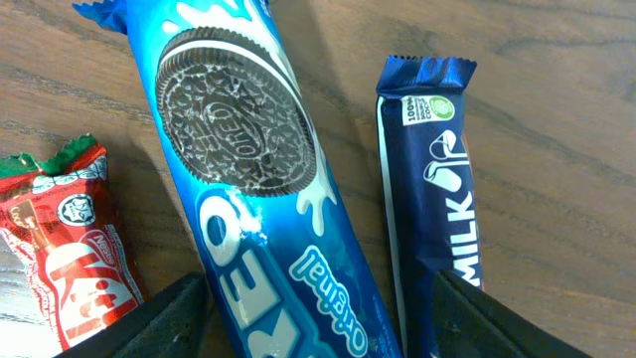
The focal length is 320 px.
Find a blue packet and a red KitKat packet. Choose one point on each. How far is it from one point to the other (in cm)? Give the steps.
Blue packet: pixel (299, 299), depth ≈ 7.8 cm
Red KitKat packet: pixel (58, 214), depth ≈ 8.8 cm
Offset in the image plane ≈ 7.0 cm
Depth offset = 8.8 − 7.8 = 1.0 cm
Distance = √(offset in the image plane² + depth offset²) = √(7.0² + 1.0²) = 7.1 cm
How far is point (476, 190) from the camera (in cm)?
13.8
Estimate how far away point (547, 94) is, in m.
0.151
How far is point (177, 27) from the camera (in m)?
0.080
